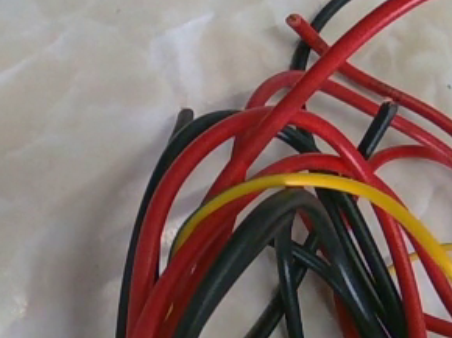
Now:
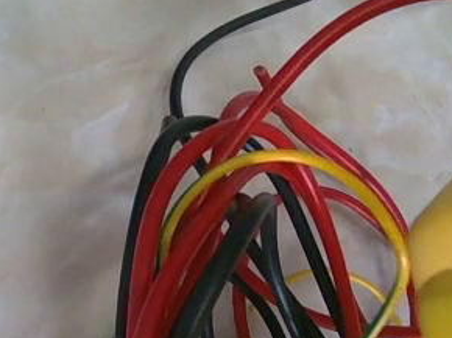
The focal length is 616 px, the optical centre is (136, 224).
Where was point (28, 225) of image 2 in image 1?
[100, 142]
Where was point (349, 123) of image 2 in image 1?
[449, 57]
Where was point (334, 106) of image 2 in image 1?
[433, 37]
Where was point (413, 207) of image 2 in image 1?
out of view
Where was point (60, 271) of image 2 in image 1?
[135, 198]
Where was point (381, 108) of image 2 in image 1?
out of view
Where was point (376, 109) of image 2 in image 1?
out of view
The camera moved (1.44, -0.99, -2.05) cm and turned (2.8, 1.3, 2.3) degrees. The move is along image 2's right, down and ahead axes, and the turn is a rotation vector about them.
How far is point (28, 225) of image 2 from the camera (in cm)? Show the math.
In image 1: (100, 142)
Lens distortion: small
With the camera's turn undone = (100, 142) rotated by (-2.8, -1.3, -2.3) degrees = (84, 174)
Shift in x = 84 - 28 = 56 px
Pixels from centre = 84 - 136 = -52 px
Depth = (focal length · move right - pixels from centre · move ahead) / shift = (616 · 1.44 - (-52) · (-2.05)) / 56 = (887.04 - 106.6) / 56 = 780.44 / 56 = 13.9 cm
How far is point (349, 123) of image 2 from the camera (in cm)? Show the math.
In image 1: (449, 57)
Lens distortion: small
With the camera's turn undone = (449, 57) rotated by (-2.8, -1.3, -2.3) degrees = (422, 79)
Shift in x = 422 - 349 = 73 px
Pixels from centre = 422 - 136 = 286 px
Depth = (focal length · move right - pixels from centre · move ahead) / shift = (616 · 1.44 - 286 · (-2.05)) / 73 = (887.04 - (-586.3)) / 73 = 1473.34 / 73 = 20.2 cm
